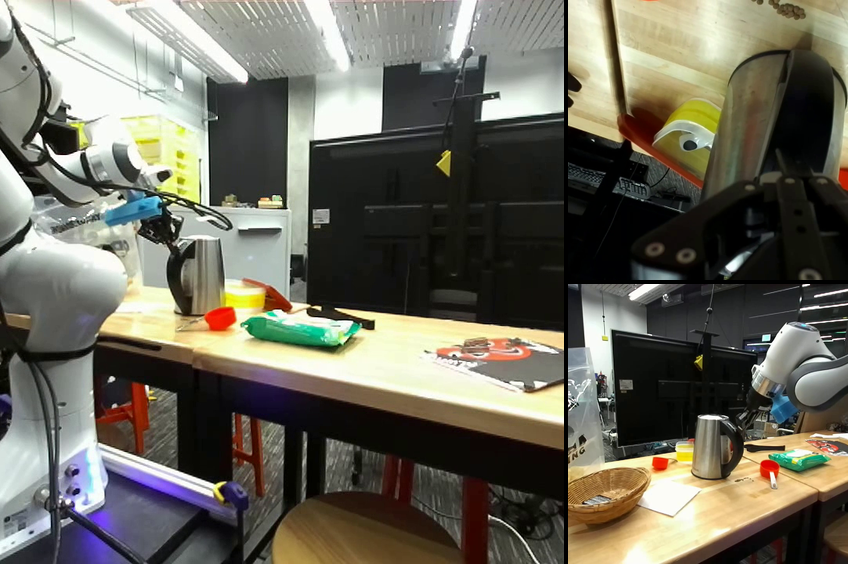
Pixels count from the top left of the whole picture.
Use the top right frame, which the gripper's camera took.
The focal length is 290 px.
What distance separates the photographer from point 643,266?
8.2 centimetres

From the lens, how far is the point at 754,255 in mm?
87

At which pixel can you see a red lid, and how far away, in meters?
(661,156), 0.477 meters

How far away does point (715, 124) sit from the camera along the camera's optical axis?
1.406 ft

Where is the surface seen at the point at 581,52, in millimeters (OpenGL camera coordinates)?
(-178, 125, -430)

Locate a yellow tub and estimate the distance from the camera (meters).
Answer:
[700, 116], 0.423 meters

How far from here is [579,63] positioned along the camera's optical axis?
0.453m

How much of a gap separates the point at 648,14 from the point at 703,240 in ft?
1.016

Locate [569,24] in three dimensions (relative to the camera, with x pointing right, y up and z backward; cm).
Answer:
(-17.8, 15.0, -39.3)

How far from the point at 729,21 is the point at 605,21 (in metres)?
0.165

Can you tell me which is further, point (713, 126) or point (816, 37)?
point (713, 126)

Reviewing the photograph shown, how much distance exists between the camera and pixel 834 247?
86 mm

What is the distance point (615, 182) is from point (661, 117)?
1079 millimetres

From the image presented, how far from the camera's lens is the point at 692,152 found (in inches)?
19.07

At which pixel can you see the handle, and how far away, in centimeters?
(809, 113), 19.8 centimeters

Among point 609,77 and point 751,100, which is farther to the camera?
point 609,77

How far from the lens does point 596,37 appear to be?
397mm

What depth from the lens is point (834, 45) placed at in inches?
11.44

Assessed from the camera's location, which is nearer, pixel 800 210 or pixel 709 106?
pixel 800 210

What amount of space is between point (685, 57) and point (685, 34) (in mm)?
36
